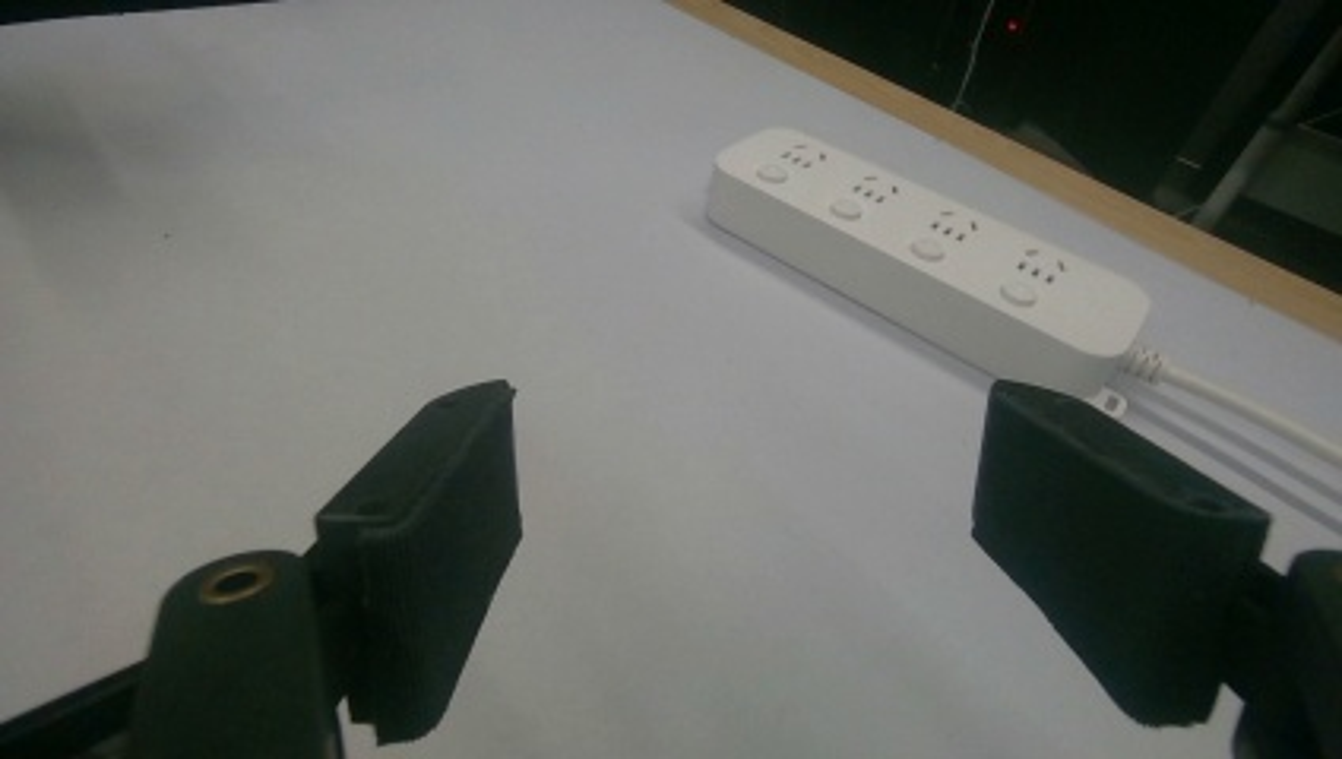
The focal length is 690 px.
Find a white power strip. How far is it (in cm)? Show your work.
Location: (1017, 308)
Edge pixels: (715, 170), (1121, 355)
Size in pixels = √((1121 − 715)² + (355 − 170)²) = 446 px
Physical size ≈ 19.0 cm
Distance = focal length × physical size / size in pixels = 690 × 19.0 / 446 = 29.4 cm
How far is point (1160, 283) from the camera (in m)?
0.358
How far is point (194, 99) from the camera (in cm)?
38.7
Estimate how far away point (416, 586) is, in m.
0.066
